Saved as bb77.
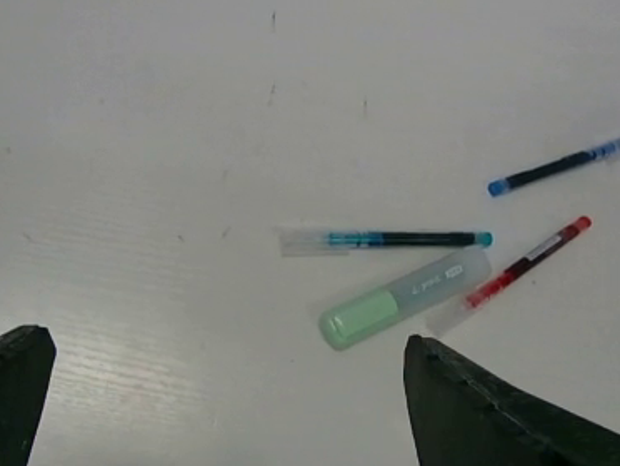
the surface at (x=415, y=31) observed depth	480 millimeters
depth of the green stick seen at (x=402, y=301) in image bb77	402 millimeters
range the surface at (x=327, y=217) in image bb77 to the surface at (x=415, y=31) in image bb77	159 millimeters
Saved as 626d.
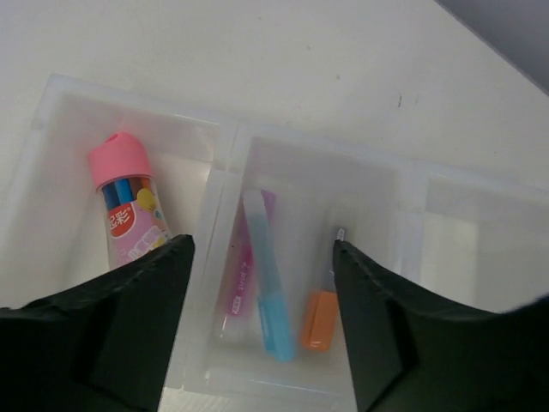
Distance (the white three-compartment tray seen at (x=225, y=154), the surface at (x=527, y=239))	233 millimeters
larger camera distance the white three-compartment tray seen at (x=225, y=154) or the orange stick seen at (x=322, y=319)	the orange stick
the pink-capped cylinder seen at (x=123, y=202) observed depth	234 millimeters
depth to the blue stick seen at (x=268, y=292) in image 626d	258 millimeters
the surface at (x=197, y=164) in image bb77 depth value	408 millimeters
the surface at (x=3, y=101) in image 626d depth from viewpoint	280 millimeters
